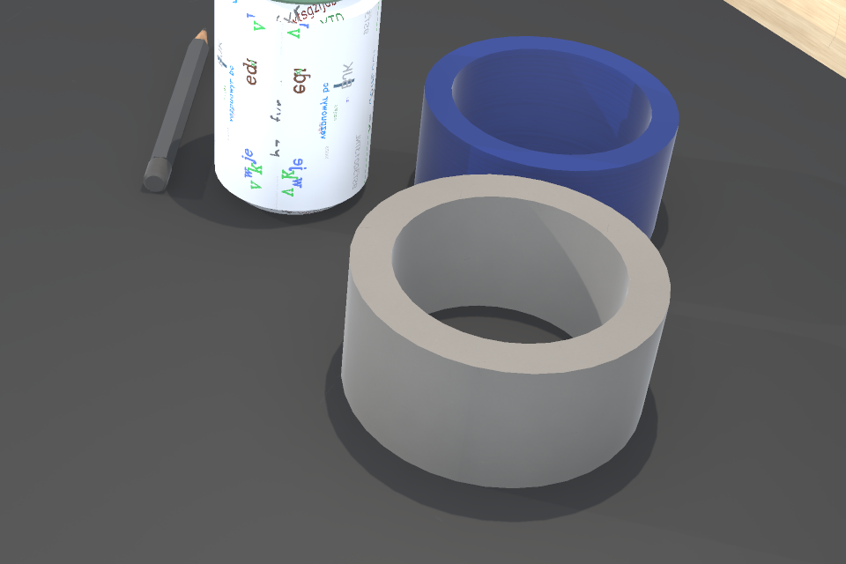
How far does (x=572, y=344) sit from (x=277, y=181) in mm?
154

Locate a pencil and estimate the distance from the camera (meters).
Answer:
(176, 115), 0.577 meters

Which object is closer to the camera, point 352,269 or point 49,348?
point 352,269

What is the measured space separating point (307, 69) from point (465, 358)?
0.139 m

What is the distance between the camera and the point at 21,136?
57.0cm

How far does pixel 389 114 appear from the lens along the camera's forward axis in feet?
1.996

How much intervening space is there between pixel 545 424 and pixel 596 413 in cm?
1.7

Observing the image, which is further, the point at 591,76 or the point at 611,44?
the point at 611,44

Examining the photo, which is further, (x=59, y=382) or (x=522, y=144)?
(x=522, y=144)

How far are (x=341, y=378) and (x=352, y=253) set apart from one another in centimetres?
4.8

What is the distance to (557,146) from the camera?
592 mm

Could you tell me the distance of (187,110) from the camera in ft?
1.920

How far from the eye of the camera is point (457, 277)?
1.644 ft

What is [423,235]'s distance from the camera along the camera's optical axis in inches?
18.85

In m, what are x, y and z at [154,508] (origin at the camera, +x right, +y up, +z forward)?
(-0.080, -0.067, 0.423)

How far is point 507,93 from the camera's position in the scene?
576 millimetres

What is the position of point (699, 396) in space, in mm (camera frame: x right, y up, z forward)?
(94, -39, 484)

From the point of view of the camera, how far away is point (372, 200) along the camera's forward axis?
0.557 m
